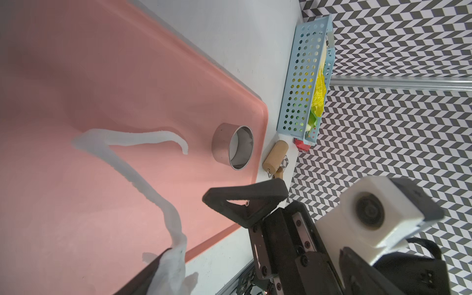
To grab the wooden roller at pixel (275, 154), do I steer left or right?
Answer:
right
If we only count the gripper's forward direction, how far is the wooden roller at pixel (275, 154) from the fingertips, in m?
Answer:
0.360 m
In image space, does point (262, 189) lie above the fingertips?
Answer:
yes
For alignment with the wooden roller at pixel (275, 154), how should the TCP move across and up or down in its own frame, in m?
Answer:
right by 0.087 m, down by 0.128 m
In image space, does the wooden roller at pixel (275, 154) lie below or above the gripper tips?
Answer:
above
